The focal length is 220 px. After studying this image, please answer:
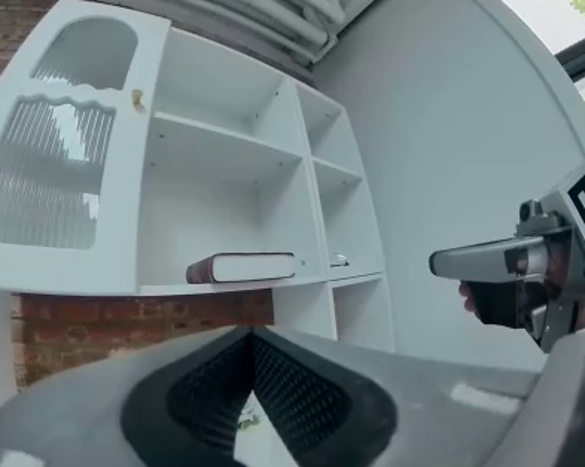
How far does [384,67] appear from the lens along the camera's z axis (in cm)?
98.9

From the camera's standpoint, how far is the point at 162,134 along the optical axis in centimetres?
38.0

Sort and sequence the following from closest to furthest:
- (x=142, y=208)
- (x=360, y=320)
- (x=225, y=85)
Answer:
(x=142, y=208)
(x=225, y=85)
(x=360, y=320)

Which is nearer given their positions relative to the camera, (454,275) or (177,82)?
(454,275)

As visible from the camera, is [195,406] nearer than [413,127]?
Yes

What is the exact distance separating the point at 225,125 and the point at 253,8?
0.707 meters

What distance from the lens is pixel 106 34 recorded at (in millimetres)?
263

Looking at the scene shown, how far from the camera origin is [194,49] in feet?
1.507

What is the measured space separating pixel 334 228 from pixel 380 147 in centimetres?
52.8

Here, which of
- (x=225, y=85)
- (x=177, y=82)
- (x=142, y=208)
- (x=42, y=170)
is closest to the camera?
(x=42, y=170)

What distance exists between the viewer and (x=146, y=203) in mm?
496

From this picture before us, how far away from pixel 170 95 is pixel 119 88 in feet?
1.237

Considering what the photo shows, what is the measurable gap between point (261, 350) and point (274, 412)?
1.13 inches

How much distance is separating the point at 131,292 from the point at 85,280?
0.207ft

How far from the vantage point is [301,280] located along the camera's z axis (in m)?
0.471

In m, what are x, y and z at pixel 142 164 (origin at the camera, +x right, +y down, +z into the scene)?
(-0.228, -0.105, 0.284)

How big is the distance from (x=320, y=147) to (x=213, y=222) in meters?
0.552

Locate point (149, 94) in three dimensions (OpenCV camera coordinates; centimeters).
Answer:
(-25.1, -25.3, 30.8)

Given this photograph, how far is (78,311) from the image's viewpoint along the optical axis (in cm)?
38.4

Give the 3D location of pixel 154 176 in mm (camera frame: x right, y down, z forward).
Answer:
(-370, -153, 518)

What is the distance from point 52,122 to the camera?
0.199m

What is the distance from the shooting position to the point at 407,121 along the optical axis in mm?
939

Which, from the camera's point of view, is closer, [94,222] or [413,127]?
[94,222]
